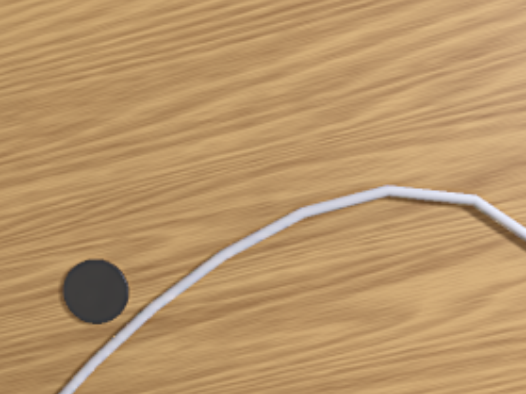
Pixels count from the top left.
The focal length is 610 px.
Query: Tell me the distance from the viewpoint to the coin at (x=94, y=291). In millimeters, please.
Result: Relative to the camera, the coin at (x=94, y=291) sits at a depth of 205 mm.
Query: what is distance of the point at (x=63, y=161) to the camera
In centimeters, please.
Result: Measured from the camera, the point at (x=63, y=161) is 20.7 cm away.
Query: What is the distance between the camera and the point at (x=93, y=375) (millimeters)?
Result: The point at (x=93, y=375) lies at roughly 208 mm from the camera.
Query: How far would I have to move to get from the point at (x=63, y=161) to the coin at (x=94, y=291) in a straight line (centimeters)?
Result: The estimated distance from the coin at (x=94, y=291) to the point at (x=63, y=161) is 4.5 cm.
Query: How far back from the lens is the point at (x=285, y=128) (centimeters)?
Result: Along the camera's viewing axis, the point at (x=285, y=128) is 20.5 cm out.
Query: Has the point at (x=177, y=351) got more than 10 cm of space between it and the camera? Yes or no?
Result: yes
